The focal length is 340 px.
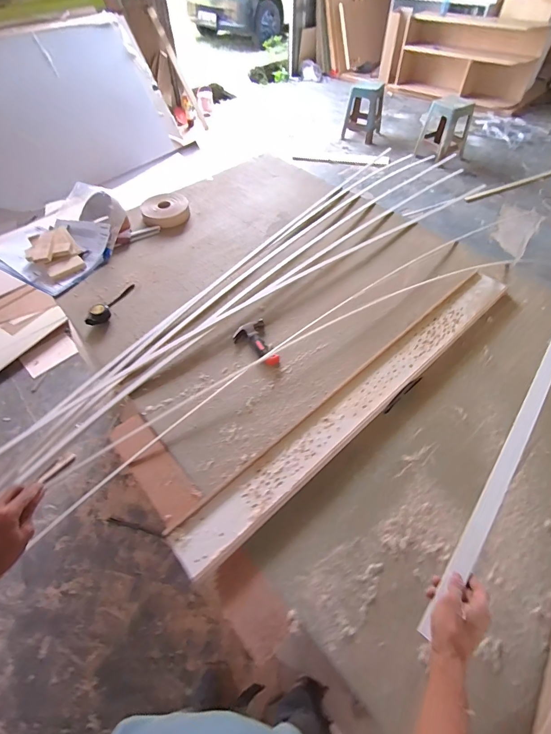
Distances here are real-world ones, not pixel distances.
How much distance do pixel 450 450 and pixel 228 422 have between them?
0.512 metres

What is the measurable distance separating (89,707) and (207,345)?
4.165ft

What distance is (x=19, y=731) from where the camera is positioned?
111.6 cm

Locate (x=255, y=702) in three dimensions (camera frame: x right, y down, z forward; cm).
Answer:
(-6.4, 108.6, 111.4)

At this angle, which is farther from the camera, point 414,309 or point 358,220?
point 358,220

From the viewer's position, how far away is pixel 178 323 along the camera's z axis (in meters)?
0.994

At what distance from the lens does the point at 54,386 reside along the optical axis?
6.328 feet

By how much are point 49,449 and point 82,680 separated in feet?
3.098

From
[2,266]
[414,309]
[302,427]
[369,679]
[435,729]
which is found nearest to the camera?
[435,729]

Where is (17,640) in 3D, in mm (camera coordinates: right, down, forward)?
(-939, 996, 1241)

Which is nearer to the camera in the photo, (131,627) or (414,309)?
(414,309)

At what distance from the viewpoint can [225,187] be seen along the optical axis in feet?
4.847

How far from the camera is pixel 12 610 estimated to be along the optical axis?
1310 millimetres

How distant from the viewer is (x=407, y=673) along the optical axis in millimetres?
559

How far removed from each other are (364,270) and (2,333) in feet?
7.026

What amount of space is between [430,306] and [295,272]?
1.432 ft

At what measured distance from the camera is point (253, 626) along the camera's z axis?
594 mm

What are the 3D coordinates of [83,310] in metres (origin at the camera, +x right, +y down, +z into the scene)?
(-0.614, -0.181, 1.090)

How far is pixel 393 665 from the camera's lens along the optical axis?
569 mm

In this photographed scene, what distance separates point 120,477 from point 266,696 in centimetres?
98.0

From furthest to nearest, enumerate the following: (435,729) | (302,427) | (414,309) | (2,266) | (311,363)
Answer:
(2,266) > (414,309) > (311,363) > (302,427) > (435,729)

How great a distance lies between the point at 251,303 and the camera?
41.33 inches

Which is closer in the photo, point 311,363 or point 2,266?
point 311,363
